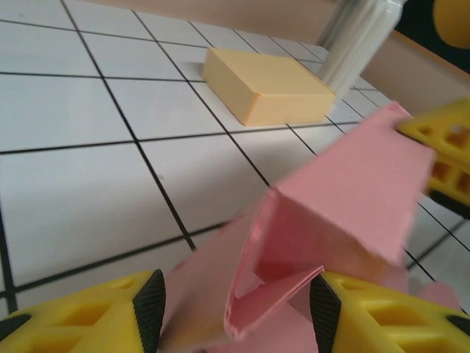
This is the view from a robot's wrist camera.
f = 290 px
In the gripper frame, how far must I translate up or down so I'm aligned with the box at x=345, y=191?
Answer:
up 2.4 cm
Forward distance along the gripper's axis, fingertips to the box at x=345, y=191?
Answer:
1.8 cm
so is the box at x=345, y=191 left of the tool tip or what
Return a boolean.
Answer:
false
